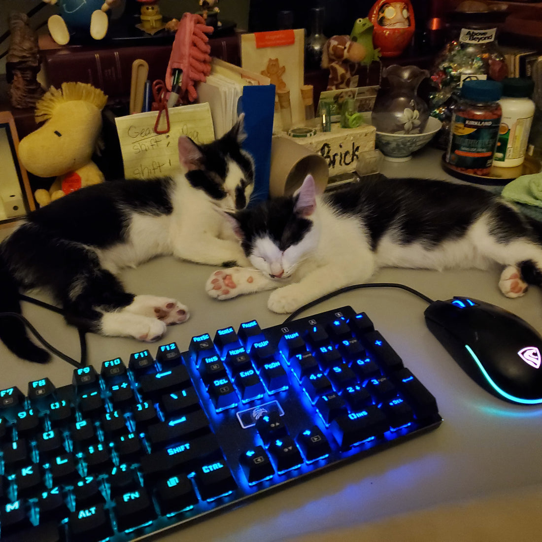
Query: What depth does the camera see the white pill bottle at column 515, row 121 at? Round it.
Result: 88 cm.
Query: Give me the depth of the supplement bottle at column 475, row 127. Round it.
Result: 87 cm.
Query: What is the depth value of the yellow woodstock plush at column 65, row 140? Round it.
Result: 79 cm.
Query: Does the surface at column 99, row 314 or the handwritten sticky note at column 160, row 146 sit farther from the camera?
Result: The handwritten sticky note at column 160, row 146.
